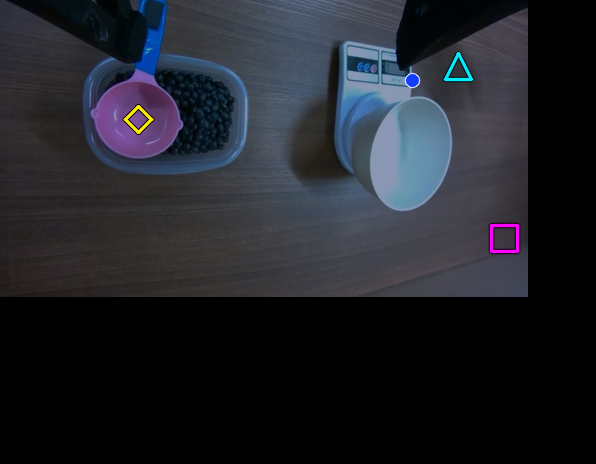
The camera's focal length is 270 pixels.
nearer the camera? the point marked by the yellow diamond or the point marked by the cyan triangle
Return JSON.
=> {"result": "point marked by the yellow diamond"}
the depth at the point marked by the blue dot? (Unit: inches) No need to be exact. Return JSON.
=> {"result_in": 20}
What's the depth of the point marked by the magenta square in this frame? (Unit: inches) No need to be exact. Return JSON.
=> {"result_in": 29}
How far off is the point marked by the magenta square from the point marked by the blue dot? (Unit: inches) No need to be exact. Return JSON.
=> {"result_in": 23}
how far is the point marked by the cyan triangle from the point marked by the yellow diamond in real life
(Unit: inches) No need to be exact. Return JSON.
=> {"result_in": 24}
